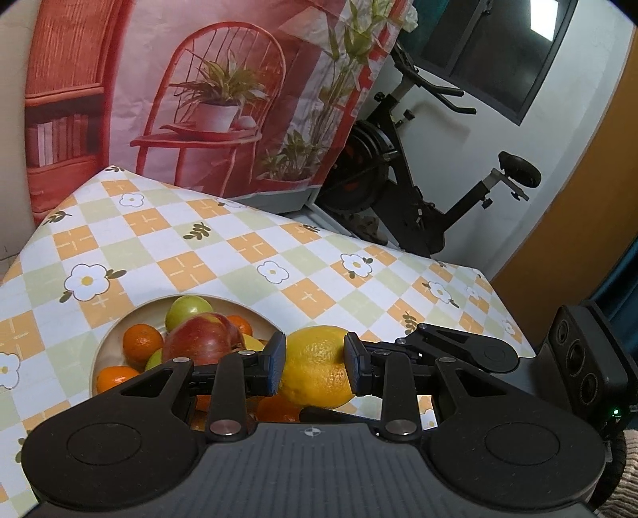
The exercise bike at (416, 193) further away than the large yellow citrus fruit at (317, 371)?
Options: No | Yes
Yes
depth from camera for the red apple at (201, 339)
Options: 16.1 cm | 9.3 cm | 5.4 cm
16.1 cm
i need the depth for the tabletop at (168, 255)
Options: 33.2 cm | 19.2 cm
33.2 cm
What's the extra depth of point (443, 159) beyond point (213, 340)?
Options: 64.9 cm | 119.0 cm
119.0 cm
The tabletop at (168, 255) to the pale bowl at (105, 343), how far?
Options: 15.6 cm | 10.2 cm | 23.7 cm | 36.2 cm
15.6 cm
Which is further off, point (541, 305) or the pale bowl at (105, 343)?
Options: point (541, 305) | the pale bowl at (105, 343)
point (541, 305)
